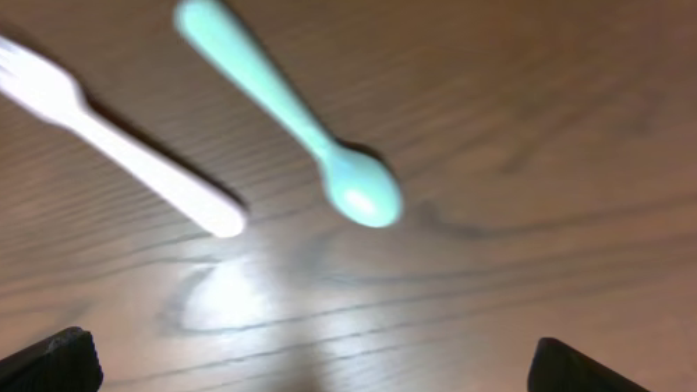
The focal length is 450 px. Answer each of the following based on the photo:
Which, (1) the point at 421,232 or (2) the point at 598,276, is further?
(2) the point at 598,276

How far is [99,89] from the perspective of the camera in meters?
0.23

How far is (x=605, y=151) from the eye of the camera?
0.27 meters

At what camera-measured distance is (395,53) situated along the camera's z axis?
0.24m

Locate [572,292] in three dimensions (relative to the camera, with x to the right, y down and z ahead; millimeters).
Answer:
(141, 61, 298)

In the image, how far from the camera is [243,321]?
280mm

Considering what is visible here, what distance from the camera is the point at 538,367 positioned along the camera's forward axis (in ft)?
0.31

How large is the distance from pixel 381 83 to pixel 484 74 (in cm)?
5.5

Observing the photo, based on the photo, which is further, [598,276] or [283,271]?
[598,276]

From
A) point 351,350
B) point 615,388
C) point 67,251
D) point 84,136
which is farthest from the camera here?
point 351,350

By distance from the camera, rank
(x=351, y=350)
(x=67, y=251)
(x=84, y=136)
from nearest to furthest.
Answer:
(x=84, y=136) < (x=67, y=251) < (x=351, y=350)

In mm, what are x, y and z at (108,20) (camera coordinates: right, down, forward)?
(-120, -88, 216)

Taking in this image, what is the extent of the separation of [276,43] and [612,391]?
0.20 metres

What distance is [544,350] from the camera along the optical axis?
0.09 m

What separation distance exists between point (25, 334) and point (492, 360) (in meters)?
0.30

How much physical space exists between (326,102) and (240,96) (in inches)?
1.80

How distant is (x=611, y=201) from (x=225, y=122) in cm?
22.8

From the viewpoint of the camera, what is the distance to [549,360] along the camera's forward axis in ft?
0.30

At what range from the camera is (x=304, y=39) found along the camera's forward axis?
0.23 metres

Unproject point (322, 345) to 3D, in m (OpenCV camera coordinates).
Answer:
(-0.017, 0.097, 0.291)

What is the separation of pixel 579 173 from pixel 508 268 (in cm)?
6.9

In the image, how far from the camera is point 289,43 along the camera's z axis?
9.07 inches

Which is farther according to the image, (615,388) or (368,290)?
(368,290)
